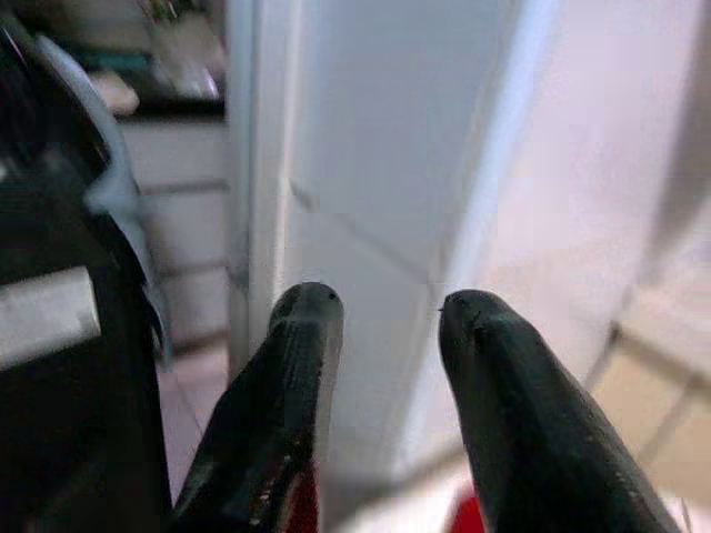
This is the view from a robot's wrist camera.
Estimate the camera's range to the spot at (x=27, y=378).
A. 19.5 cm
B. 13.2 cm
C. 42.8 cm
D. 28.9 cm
D
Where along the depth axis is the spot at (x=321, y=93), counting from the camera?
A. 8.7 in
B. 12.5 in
A
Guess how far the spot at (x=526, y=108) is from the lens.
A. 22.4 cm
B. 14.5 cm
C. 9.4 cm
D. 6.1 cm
B
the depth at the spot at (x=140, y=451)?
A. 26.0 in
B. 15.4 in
B
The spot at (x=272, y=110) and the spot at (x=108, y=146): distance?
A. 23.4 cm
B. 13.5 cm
B
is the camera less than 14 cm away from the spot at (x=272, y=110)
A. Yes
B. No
B
